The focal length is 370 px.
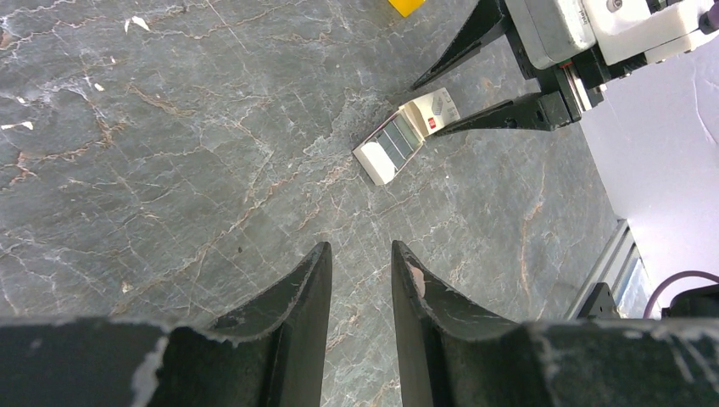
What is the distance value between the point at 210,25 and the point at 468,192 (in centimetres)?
23.6

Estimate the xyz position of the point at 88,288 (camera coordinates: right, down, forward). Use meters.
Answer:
(-0.110, 0.033, 0.144)

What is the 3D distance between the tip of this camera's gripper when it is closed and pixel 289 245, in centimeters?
6.8

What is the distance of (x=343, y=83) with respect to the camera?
0.26 m

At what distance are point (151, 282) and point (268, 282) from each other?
0.05 m

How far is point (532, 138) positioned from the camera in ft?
1.46

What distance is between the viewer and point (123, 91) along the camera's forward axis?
16.8 centimetres

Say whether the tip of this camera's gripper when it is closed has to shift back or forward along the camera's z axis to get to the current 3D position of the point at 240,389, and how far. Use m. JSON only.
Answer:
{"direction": "back", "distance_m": 0.099}

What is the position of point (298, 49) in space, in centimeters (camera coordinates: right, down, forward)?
(-4.4, -10.2, 24.1)

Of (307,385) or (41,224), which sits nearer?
(307,385)

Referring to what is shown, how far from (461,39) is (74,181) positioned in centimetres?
23.3

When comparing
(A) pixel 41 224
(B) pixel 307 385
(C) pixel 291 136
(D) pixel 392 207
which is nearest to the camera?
(B) pixel 307 385

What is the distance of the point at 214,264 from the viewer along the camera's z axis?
177 mm

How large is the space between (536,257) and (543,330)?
387mm

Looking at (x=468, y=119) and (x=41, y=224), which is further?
(x=468, y=119)

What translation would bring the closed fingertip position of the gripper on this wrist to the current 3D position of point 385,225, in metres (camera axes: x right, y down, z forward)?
(0.016, -0.004, 0.106)

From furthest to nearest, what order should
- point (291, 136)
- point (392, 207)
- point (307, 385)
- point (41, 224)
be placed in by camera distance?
point (392, 207), point (291, 136), point (41, 224), point (307, 385)

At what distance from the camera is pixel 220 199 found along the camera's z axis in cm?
18.5

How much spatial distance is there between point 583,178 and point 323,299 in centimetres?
53.6

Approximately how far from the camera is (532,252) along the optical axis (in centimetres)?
38.0

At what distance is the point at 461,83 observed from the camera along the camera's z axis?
366 millimetres

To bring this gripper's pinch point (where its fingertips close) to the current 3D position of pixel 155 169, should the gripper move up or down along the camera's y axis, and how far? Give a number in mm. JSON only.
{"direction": "up", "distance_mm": 35}

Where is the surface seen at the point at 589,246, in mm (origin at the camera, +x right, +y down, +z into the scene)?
(299, 56, 485)

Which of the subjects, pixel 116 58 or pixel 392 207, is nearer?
pixel 116 58

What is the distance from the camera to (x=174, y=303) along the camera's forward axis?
0.16 meters

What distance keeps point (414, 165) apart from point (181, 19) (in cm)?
18.0

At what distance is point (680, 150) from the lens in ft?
1.75
